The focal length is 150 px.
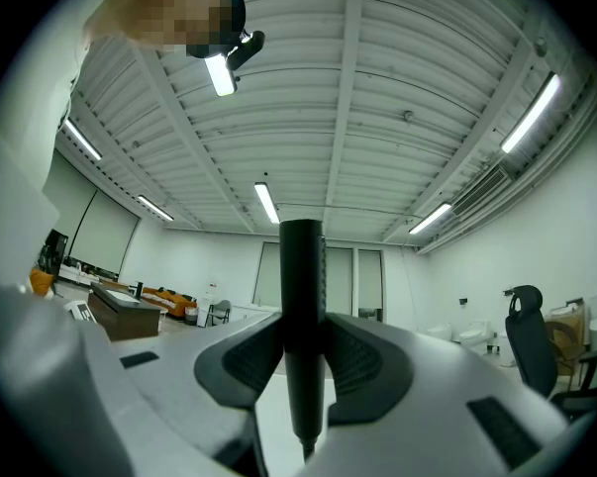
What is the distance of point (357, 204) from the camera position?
2.87 meters

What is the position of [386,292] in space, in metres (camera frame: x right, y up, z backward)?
(2.354, -1.454, -3.532)

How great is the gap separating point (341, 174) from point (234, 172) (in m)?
1.80

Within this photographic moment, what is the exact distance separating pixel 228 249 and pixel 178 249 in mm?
1840

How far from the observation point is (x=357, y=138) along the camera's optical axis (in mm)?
1598

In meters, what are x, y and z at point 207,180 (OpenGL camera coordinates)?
(-1.772, 1.120, -2.558)

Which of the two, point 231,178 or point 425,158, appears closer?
point 425,158

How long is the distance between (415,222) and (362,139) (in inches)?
102.60

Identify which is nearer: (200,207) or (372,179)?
(372,179)

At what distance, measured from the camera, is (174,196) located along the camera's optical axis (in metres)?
3.09

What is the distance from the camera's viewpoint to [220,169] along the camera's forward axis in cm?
230.5

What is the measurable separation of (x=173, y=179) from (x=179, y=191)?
0.42m

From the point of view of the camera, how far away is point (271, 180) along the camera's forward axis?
8.237 ft

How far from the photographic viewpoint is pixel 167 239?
4269 mm

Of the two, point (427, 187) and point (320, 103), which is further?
point (427, 187)

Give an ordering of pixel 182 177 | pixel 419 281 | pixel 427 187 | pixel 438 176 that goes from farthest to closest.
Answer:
pixel 419 281 > pixel 182 177 > pixel 427 187 > pixel 438 176

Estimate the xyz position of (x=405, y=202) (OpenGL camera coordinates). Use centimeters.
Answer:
(213.9, 72.7, -256.7)

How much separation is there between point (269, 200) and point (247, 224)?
153.4 centimetres

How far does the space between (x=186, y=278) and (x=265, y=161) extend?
3.98 metres

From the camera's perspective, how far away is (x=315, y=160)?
2.03 metres

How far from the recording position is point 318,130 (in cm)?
157.4

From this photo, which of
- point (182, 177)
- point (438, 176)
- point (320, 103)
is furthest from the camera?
point (182, 177)

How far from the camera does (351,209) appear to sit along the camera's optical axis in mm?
2875
